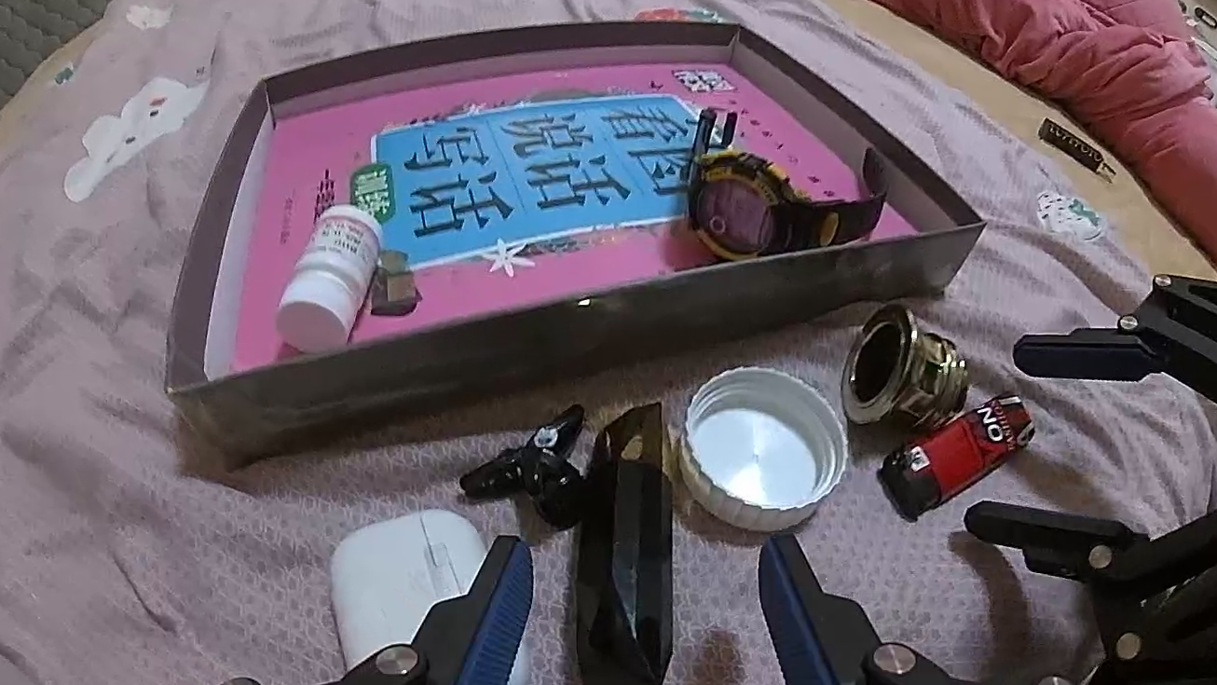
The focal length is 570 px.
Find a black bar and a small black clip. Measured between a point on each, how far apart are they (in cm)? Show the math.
Black bar: pixel (623, 551), depth ~ 13.4 cm
Small black clip: pixel (530, 467), depth ~ 15.6 cm
Difference in the image plane ~ 3.2 cm
Depth difference = 15.6 - 13.4 = 2.2 cm
Distance = sqrt(difference in the image plane**2 + depth difference**2) = sqrt(3.2**2 + 2.2**2) = 3.9 cm
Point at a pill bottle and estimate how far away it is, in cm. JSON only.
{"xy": [330, 276], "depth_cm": 15.3}
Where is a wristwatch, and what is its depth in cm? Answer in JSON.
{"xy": [740, 206], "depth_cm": 18.9}
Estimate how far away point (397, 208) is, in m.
0.209
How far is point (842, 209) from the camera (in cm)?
19.2
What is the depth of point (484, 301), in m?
0.185
